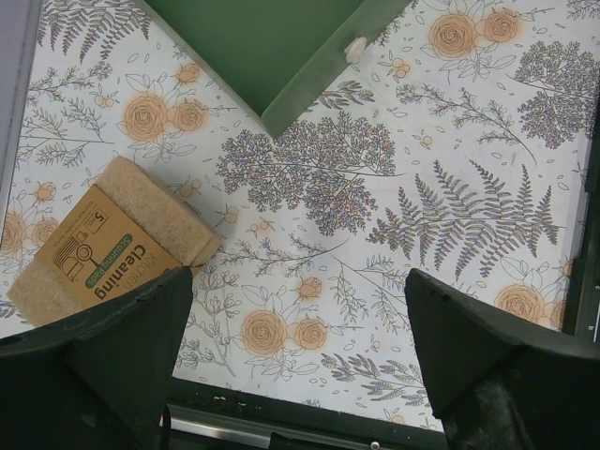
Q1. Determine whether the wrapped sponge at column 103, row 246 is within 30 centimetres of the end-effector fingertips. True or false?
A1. true

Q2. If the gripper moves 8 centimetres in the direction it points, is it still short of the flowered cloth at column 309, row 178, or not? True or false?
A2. true

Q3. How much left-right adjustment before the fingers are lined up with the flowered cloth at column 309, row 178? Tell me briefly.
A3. Approximately 0.8 centimetres to the right.

